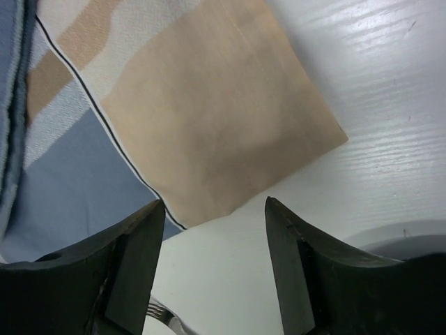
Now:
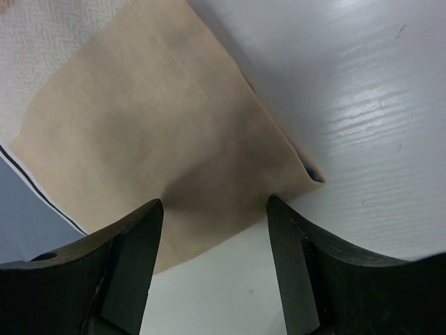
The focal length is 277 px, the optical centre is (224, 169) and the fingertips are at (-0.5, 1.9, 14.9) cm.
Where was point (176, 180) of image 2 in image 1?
[227, 134]
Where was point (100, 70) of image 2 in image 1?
[184, 39]
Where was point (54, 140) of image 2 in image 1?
[138, 93]
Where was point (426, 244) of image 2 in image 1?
[430, 209]
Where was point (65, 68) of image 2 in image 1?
[160, 35]
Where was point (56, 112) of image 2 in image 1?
[146, 68]
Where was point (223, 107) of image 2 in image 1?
[272, 73]
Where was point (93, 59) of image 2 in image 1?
[181, 30]
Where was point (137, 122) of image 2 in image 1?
[204, 82]
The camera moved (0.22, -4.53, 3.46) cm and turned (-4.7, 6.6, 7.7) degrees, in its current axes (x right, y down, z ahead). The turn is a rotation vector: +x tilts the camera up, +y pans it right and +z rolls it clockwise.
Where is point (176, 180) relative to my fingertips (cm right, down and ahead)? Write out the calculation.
Same point in image 1: (227, 134)
Lens distortion: small
Without the rotation = (227, 134) rotated by (4.7, -6.6, -7.7) degrees = (189, 112)
Parallax in y = 112 - 180 = -68 px
Pixels from centre = 112 - 169 = -57 px
Depth = (focal length * move down - pixels from centre * move ahead) / parallax = (277 * (-4.53) - (-57) * 3.46) / (-68) = (-1254.81 - (-197.22)) / (-68) = -1057.59 / (-68) = 15.6 cm
Right of the camera = (x - centre x) * depth / focal length = (176 - 224) * 15.6 / 277 = -2.7 cm
Down from the camera = (y - centre y) * depth / focal length = (180 - 169) * 15.6 / 277 = 0.6 cm
From the fingertips = (right, down, depth) - fingertips = (-2.7, 0.6, 15.6) - (-0.5, 1.9, 14.9) = (-2.2, -1.3, 0.7) cm
Between the fingers? maybe
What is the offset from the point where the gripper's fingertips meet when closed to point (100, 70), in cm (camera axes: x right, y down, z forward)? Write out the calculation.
Same point in image 1: (184, 39)
Lens distortion: small
Without the rotation = (184, 39) rotated by (4.7, -6.6, -7.7) degrees = (128, 15)
Parallax in y = 15 - 70 = -55 px
Pixels from centre = 15 - 169 = -154 px
Depth = (focal length * move down - pixels from centre * move ahead) / parallax = (277 * (-4.53) - (-154) * 3.46) / (-55) = (-1254.81 - (-532.84)) / (-55) = -721.97 / (-55) = 13.1 cm
Right of the camera = (x - centre x) * depth / focal length = (100 - 224) * 13.1 / 277 = -5.9 cm
Down from the camera = (y - centre y) * depth / focal length = (70 - 169) * 13.1 / 277 = -4.7 cm
From the fingertips = (right, down, depth) - fingertips = (-5.9, -4.7, 13.1) - (-0.5, 1.9, 14.9) = (-5.4, -6.6, -1.8) cm
Between the fingers? no
